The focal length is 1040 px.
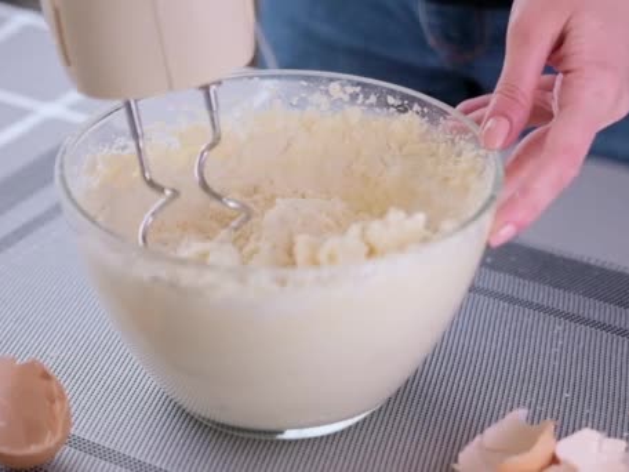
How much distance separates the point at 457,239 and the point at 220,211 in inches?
8.1

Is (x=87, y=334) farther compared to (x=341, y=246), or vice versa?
(x=87, y=334)

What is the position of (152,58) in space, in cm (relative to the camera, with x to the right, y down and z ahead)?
(-9, -10, 57)

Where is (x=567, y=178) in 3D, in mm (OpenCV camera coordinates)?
(188, -42, 768)

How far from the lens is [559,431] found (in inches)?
28.2

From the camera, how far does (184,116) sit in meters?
0.83

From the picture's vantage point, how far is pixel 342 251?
62 cm

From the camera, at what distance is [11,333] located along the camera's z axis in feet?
2.70

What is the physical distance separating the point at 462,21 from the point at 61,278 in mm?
518

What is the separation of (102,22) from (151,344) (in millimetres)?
211

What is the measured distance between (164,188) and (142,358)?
0.38 ft

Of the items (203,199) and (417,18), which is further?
(417,18)

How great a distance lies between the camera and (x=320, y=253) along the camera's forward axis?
0.62m

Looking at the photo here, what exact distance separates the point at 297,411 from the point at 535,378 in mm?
197

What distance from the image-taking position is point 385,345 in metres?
0.65

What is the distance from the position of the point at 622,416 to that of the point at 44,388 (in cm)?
40

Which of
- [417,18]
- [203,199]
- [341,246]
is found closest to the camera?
[341,246]

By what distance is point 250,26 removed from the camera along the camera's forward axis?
61 cm

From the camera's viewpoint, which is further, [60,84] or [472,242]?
[60,84]

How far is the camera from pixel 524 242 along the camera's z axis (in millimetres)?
929

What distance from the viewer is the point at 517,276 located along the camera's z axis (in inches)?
34.5

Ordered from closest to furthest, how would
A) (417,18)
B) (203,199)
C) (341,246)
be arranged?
(341,246), (203,199), (417,18)

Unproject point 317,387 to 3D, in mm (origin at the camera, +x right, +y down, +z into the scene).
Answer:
(2, 95, 654)
